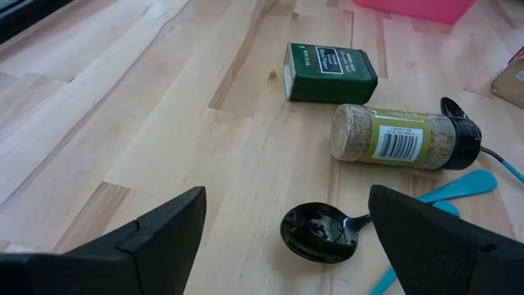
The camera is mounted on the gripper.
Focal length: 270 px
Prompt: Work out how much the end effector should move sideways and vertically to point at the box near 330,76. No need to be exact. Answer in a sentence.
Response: Slide 49 millimeters right and 36 millimeters up.

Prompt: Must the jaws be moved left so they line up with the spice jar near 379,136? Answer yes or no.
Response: No

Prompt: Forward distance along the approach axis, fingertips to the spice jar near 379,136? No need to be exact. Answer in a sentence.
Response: I'd say 87 millimeters.

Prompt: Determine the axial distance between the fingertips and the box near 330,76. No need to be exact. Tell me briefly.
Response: Around 152 millimeters forward.

